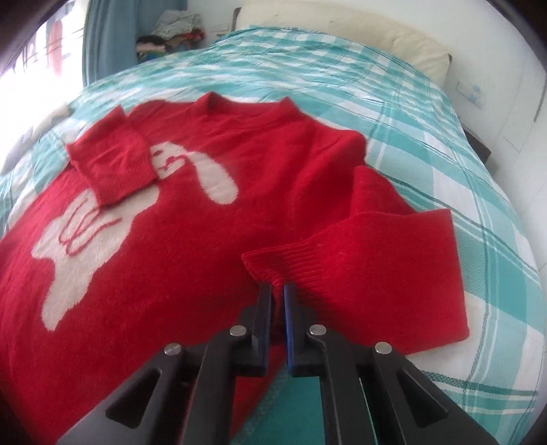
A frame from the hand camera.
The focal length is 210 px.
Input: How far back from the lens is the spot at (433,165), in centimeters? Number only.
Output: 20.0
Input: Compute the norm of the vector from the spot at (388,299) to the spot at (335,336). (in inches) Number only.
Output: 1.8
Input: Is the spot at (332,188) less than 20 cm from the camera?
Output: Yes
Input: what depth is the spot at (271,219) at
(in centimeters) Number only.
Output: 13.1
